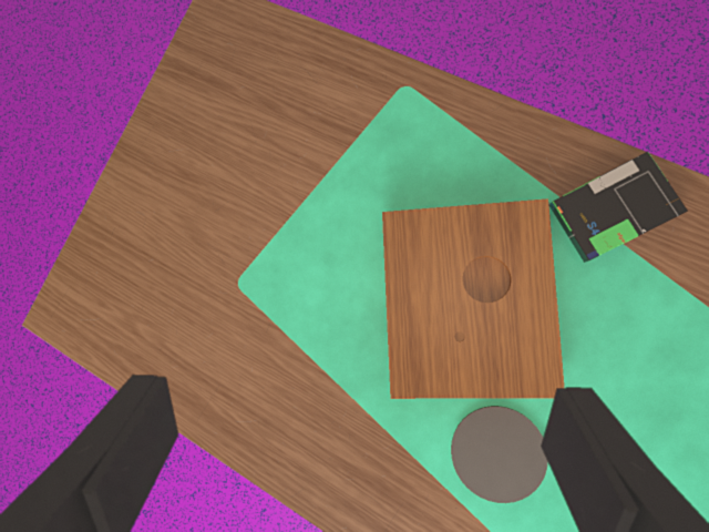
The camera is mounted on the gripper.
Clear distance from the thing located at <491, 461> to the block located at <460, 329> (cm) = 1.3
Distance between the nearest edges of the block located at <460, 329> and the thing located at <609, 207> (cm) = 0.7
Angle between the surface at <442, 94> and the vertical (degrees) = 90
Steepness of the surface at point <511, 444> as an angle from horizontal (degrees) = 0
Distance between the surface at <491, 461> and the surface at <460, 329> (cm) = 13.7
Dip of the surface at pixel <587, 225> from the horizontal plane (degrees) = 0
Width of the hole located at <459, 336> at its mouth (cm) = 1.0
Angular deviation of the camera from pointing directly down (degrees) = 12
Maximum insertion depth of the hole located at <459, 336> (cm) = 0.3
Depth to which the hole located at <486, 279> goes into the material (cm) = 0.8
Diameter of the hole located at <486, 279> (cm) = 4.6
